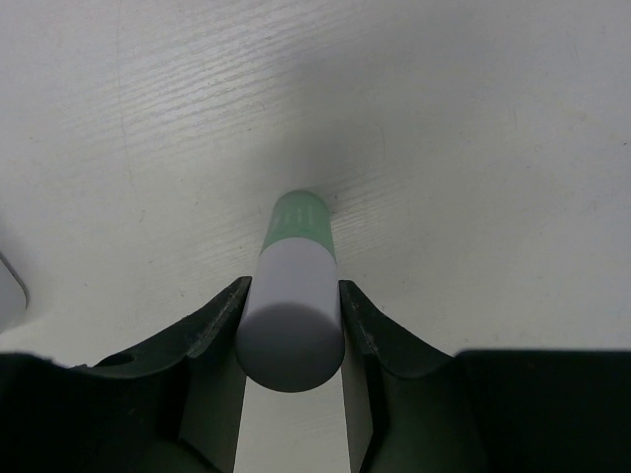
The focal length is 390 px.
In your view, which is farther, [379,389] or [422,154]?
[422,154]

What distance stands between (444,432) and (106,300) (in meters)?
0.226

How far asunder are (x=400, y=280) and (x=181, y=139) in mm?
141

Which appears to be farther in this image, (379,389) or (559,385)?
(379,389)

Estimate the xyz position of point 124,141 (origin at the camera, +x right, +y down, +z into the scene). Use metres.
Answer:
(-0.094, -0.047, 0.192)

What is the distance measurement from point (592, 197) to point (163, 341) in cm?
23.0

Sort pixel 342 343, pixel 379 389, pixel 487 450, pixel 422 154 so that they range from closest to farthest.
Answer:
pixel 487 450, pixel 379 389, pixel 342 343, pixel 422 154

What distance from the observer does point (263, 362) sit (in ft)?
0.355

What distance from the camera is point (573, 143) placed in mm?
202

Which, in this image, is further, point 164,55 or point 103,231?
point 103,231

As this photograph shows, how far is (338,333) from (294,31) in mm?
140

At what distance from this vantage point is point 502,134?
199 millimetres

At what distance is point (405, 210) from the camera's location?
0.693 feet

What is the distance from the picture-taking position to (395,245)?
8.60 inches

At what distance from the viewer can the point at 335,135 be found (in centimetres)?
19.5

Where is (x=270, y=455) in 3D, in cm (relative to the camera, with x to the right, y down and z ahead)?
(-3.2, 15.6, 27.4)

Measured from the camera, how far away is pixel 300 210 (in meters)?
0.176

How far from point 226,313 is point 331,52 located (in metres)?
0.134

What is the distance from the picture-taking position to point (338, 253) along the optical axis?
0.718 ft

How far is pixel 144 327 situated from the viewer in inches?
9.07

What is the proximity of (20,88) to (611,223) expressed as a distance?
1.029ft

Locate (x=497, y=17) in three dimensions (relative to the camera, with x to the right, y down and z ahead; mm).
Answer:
(83, -100, 179)

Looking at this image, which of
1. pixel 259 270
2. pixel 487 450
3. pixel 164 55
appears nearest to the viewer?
pixel 487 450
